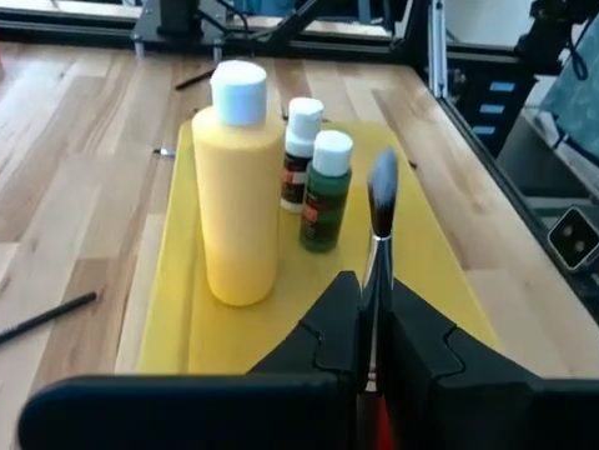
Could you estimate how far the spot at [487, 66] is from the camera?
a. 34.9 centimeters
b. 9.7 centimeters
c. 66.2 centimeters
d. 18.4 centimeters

c

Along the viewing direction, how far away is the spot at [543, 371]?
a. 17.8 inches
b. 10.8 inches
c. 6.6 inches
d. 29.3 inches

b

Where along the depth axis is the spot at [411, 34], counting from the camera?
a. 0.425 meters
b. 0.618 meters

b

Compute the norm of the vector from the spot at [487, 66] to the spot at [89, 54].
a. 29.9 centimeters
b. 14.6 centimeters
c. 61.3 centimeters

c

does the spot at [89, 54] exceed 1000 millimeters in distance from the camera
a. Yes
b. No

b

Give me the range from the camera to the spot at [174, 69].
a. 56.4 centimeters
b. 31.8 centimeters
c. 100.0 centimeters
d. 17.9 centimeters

a

